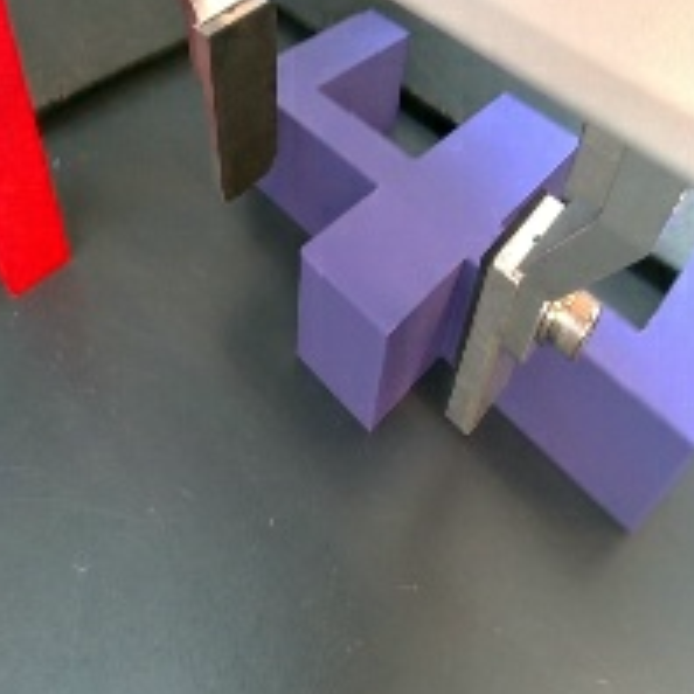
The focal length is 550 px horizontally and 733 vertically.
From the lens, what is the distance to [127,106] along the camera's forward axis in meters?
0.223

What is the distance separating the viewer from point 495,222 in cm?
15.9

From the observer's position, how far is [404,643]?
0.404 ft

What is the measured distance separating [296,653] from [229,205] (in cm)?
12.3

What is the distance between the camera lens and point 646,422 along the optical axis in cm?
13.1

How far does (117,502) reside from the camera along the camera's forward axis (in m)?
0.132

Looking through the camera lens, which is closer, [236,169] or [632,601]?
[632,601]

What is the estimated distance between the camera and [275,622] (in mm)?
122

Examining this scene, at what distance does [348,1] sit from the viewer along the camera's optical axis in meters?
0.253

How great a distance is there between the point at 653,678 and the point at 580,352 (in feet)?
0.191

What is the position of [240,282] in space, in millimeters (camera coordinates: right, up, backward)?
(-35, 16, -178)

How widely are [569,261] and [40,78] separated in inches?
7.75

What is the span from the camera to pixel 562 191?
18.9 cm

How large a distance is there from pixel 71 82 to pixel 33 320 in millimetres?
90

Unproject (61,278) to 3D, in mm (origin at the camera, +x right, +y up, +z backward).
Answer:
(-91, 16, -169)

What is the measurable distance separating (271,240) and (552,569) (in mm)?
116

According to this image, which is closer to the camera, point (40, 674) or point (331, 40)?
point (40, 674)

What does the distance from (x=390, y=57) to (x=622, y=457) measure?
0.454 ft

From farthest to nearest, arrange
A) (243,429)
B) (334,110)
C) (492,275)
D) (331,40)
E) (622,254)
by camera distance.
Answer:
(331,40) → (334,110) → (243,429) → (492,275) → (622,254)

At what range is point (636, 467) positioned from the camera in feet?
0.450

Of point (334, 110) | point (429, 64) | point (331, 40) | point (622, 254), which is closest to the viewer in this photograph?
point (622, 254)

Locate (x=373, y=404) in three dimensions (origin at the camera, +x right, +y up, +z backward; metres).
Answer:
(0.007, -0.012, -0.146)
